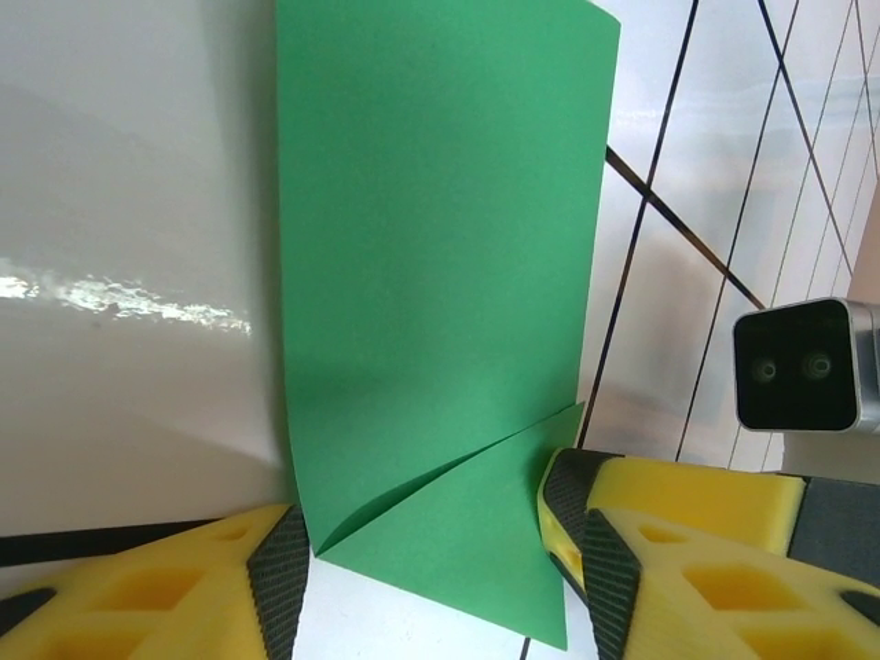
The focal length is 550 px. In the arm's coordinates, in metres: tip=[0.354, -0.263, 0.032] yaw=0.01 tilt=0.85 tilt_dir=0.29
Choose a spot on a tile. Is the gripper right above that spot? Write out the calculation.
Tile: pixel (138, 296)
Going straight down, the gripper lands at: (373, 492)
Gap right in the image ≈ -0.036 m
Gap up in the image ≈ 0.043 m
Image right, in the arm's axes = (cos(yaw), sin(yaw)) = (cos(0.01), sin(0.01)) = (1.000, 0.010)
Image up, in the arm's axes = (-sin(yaw), cos(yaw)) = (-0.010, 1.000)
Move = gap right × image right + gap up × image up = -0.036 × (1.000, 0.010) + 0.043 × (-0.010, 1.000) = (-0.036, 0.043) m
Target = tip + move = (0.354, -0.263) + (-0.036, 0.043) = (0.318, -0.220) m
Distance to move = √((-0.036)² + 0.043²) = 0.056 m
Lined up (within 0.02 m)? 0.056 ≥ 0.02, so no
